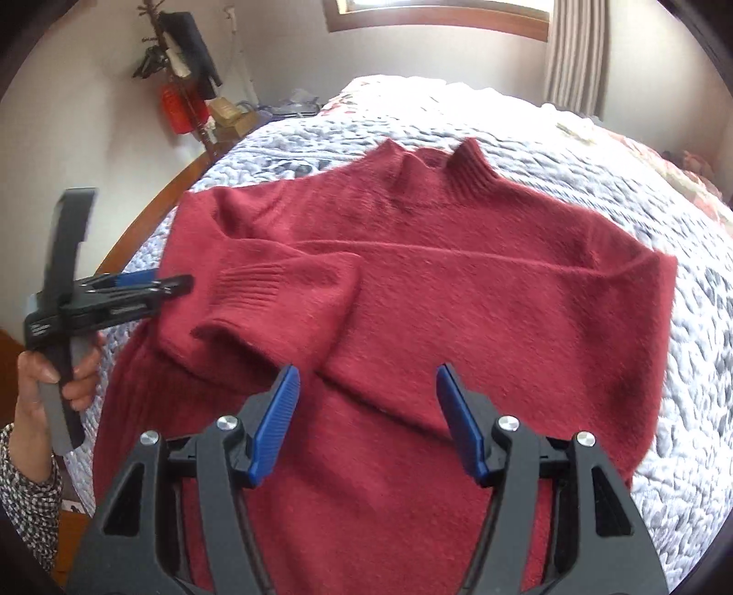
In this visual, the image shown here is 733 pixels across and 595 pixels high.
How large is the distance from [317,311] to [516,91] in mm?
1719

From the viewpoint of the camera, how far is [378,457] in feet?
0.511

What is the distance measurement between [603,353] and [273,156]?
0.465 meters

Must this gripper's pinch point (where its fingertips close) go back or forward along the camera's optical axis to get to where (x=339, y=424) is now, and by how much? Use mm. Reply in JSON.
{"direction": "forward", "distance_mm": 38}

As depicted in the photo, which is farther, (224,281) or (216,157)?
(216,157)

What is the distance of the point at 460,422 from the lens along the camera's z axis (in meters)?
0.084

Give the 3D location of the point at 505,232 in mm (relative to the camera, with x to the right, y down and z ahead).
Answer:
(113, -56, 208)

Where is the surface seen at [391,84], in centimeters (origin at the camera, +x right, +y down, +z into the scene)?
(9.7, -93.4, 94.7)

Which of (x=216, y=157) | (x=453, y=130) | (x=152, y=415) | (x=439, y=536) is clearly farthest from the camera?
(x=216, y=157)

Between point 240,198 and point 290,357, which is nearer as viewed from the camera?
point 290,357

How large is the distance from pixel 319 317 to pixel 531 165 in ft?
0.833

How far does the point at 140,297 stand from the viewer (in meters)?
0.153

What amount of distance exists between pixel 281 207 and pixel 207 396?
0.209 meters

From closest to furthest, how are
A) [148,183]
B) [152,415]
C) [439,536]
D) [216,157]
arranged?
[439,536] < [152,415] < [148,183] < [216,157]

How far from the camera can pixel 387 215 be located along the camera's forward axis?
0.824ft

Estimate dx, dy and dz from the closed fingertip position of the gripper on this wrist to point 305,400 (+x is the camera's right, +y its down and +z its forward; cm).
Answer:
(-4.3, 3.0, 4.6)

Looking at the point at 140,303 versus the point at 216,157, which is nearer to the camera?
the point at 140,303

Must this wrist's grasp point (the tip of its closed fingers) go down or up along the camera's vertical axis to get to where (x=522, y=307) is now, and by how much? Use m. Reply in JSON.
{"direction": "up", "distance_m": 0.032}

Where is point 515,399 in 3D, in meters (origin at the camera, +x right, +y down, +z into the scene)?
(0.093, 0.062, 0.152)

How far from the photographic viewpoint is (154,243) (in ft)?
1.112

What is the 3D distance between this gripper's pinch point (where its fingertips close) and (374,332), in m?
0.072

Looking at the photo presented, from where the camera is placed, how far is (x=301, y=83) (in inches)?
65.65

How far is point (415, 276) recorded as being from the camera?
0.216 m

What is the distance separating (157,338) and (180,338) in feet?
0.093

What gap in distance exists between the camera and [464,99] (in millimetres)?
818

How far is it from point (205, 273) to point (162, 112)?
2.133 metres

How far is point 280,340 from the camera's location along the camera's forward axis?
17.9cm
